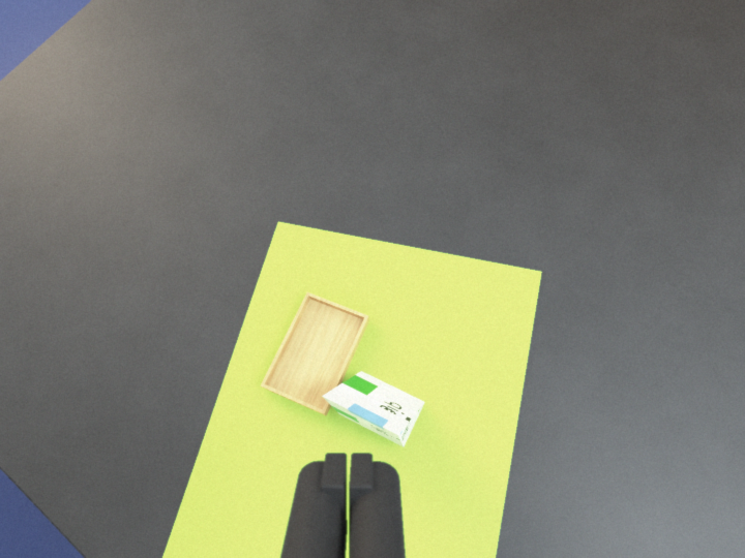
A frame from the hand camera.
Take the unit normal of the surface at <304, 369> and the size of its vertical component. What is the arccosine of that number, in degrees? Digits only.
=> 0
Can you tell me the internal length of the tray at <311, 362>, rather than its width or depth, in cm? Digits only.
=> 7.7
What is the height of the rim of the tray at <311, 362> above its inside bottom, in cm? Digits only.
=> 0.8
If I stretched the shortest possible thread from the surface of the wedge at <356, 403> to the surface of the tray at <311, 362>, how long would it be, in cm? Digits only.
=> 0.8
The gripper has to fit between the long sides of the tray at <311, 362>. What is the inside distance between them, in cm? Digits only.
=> 4.9
